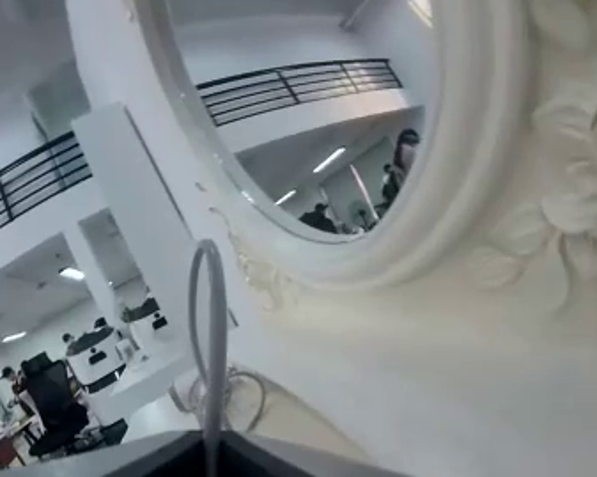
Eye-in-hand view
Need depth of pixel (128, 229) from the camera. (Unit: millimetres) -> 923 millimetres.
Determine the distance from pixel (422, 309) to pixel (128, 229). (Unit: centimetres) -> 104.2 centimetres.
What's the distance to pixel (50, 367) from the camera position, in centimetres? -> 151.3 centimetres.
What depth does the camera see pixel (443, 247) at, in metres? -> 0.188 metres.
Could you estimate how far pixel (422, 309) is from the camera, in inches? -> 9.2 inches.
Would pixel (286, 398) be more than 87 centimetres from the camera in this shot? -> No.
